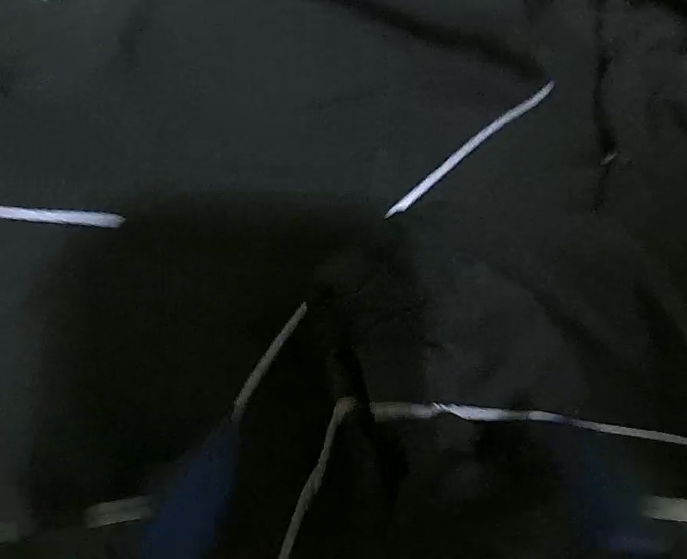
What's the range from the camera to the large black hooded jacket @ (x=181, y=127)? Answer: Roughly 17.8 cm.
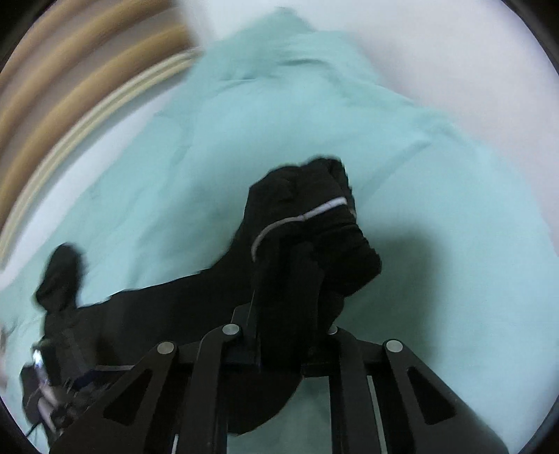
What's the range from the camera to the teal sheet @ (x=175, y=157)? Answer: Roughly 43.5 cm.
